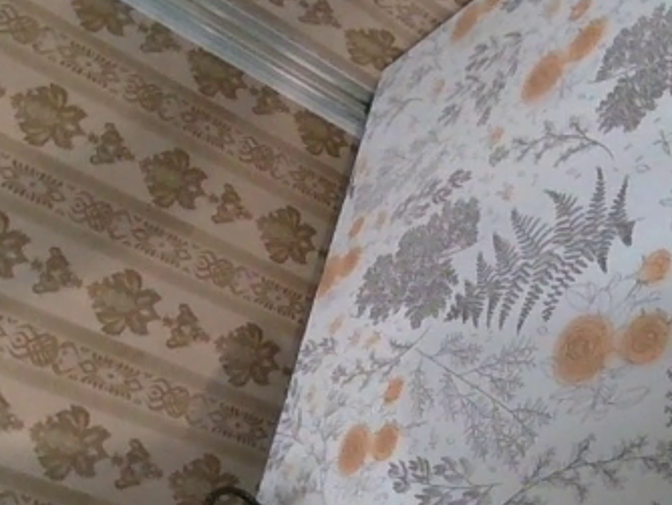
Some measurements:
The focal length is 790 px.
Question: What distance is the spot at (x=129, y=467) from the camera at?
Answer: It's roughly 714mm from the lens.

Question: what is distance of the spot at (x=206, y=15) to the camera
Answer: 851mm from the camera.

Question: Checking: how far is the spot at (x=95, y=234) from my camera right now?
Answer: Close to 754mm.

Question: How much farther from the viewer is the spot at (x=274, y=65) than the spot at (x=79, y=176)?
Answer: The spot at (x=274, y=65) is farther by 123mm.

Question: Let me know the depth of the spot at (x=151, y=109).
Answer: About 816mm from the camera.

